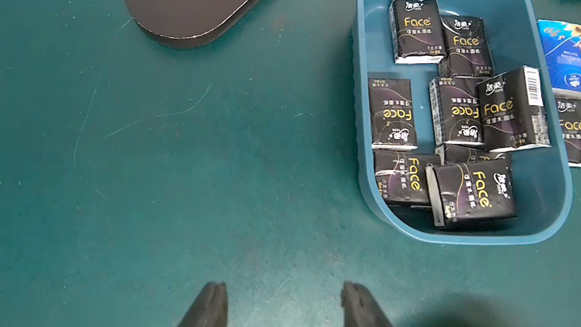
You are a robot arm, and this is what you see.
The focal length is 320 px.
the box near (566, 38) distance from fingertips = 38.8 cm
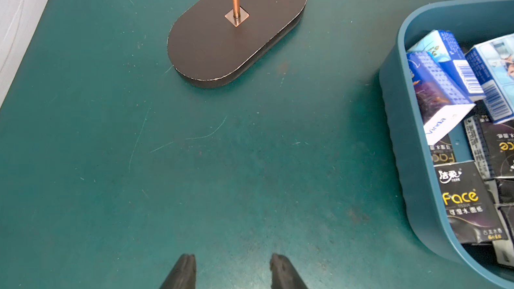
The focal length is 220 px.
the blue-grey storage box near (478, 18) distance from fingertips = 33.0 cm
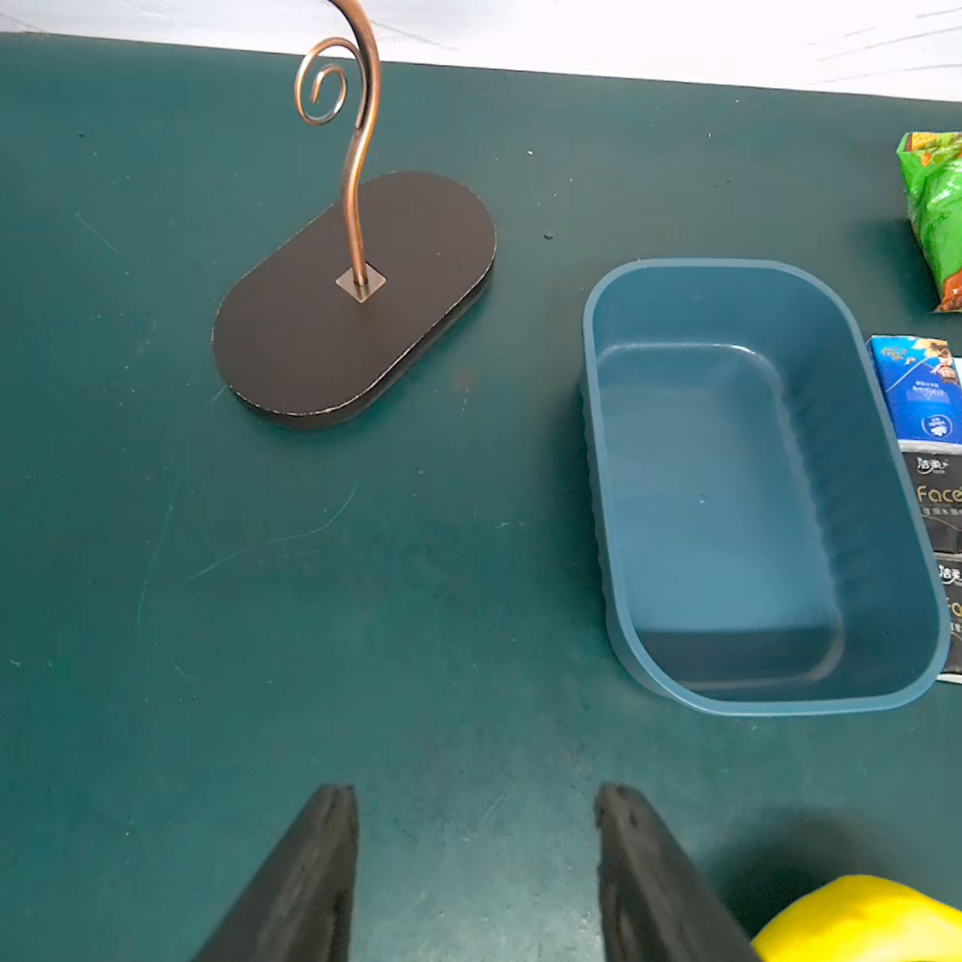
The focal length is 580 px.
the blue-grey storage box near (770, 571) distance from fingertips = 29.6 cm
